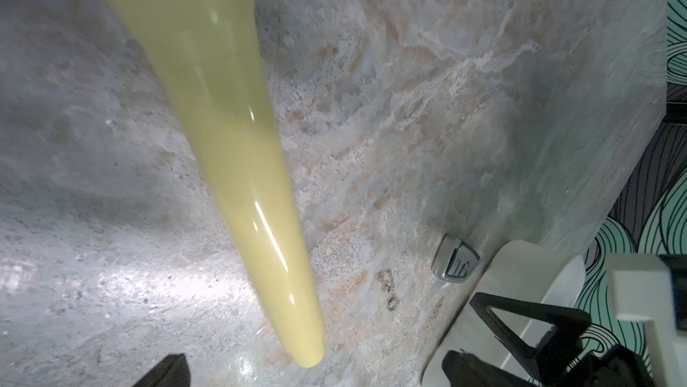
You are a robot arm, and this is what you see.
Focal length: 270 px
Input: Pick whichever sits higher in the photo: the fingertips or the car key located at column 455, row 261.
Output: The car key located at column 455, row 261.
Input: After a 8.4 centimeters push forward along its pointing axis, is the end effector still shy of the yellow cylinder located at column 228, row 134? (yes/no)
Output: No.
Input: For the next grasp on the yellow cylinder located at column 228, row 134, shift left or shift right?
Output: left
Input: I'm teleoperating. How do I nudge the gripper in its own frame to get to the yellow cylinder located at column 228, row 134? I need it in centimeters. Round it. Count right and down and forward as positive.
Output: -3, -7, 4
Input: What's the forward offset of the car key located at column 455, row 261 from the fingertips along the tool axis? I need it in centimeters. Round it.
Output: 15
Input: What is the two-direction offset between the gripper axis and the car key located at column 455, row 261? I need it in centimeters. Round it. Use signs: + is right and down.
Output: 13, 7
